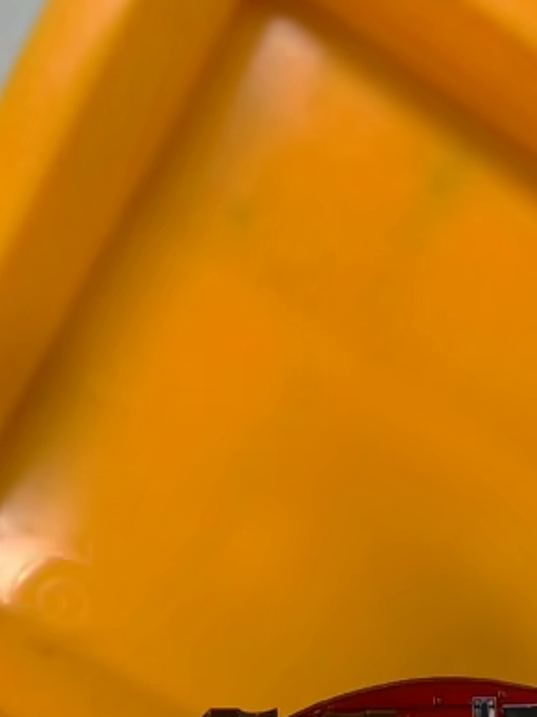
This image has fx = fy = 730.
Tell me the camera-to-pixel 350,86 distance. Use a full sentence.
Pixel 350,86 is at a depth of 0.217 m.
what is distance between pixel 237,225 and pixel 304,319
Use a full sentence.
The distance of pixel 237,225 from pixel 304,319 is about 0.036 m.
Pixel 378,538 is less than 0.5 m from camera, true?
yep
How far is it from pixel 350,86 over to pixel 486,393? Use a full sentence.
The 3D distance between pixel 350,86 and pixel 486,393 comes to 0.103 m.
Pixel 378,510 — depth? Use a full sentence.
Along the camera's viewing axis, pixel 378,510 is 0.242 m out.
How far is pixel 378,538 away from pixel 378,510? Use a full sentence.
Pixel 378,538 and pixel 378,510 sit about 0.010 m from each other.
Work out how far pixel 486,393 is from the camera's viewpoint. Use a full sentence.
In this image, the depth of pixel 486,393 is roughly 0.231 m.
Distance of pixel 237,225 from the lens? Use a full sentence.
Pixel 237,225 sits 0.227 m from the camera.
